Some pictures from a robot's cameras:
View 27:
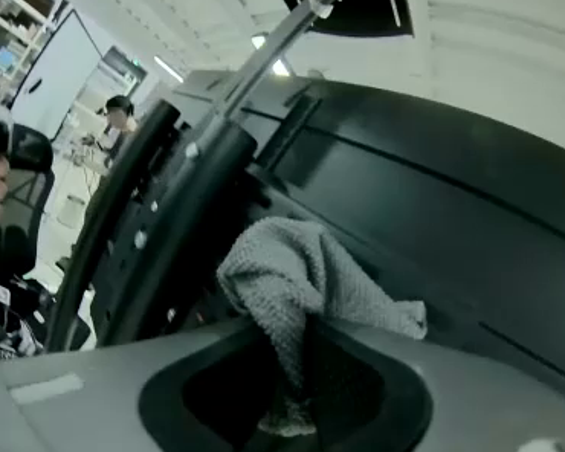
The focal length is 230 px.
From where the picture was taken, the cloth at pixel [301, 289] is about 3.8 inches away.
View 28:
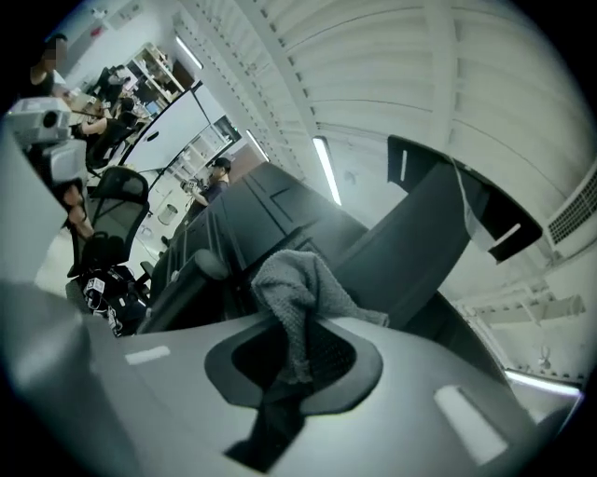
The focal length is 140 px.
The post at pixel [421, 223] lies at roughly 4.0 inches from the camera.
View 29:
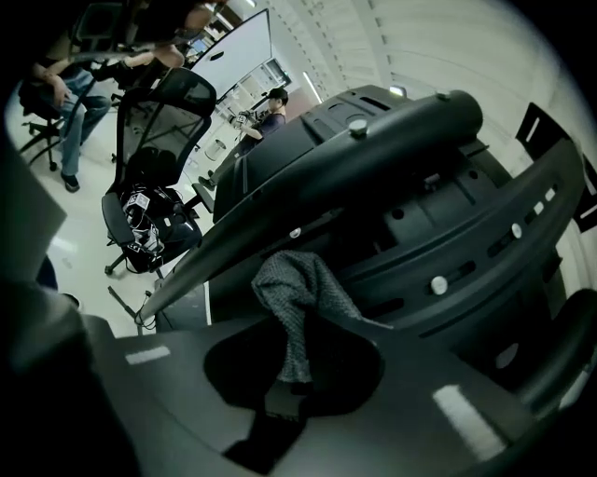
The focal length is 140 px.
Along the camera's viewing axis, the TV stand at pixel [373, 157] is 3.2 inches out.
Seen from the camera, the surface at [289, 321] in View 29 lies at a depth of 3.2 inches.
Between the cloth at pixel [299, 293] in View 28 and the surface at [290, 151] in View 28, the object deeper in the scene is the surface at [290, 151] in View 28.
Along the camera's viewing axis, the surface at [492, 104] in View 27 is 45.0 inches out.
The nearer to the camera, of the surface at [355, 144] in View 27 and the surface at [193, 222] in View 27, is the surface at [193, 222] in View 27.
